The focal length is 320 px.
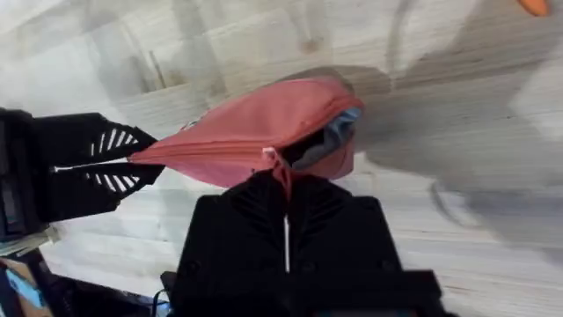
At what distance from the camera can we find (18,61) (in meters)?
0.520

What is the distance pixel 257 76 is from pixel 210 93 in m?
0.067

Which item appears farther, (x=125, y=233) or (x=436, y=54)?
(x=125, y=233)

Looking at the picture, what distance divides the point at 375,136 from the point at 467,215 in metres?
0.105

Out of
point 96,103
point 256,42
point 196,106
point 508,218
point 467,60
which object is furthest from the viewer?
point 96,103

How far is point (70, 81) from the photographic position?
475 millimetres

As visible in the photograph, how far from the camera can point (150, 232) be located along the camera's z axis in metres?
0.524

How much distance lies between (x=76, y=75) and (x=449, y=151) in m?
0.491

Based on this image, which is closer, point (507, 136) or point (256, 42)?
point (507, 136)

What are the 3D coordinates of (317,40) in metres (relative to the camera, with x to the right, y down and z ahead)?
(0.028, -0.102, 0.288)

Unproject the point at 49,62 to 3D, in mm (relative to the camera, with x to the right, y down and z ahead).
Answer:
(-354, -138, 482)

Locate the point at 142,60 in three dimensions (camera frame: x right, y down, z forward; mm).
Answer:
(-176, -115, 394)

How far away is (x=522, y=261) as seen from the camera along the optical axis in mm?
275

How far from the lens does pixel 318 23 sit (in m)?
0.281

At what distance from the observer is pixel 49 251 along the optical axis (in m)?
0.746

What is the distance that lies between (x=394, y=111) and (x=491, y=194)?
105mm

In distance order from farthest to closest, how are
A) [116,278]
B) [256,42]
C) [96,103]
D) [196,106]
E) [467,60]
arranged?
[116,278] > [96,103] > [196,106] > [256,42] > [467,60]

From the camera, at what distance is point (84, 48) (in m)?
0.436

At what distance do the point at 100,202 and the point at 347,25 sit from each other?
27.0 cm

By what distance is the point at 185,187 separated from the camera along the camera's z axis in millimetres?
444

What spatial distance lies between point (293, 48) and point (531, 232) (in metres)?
0.257

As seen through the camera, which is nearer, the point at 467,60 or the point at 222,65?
the point at 467,60

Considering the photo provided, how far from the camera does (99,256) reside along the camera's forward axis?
63.9 cm
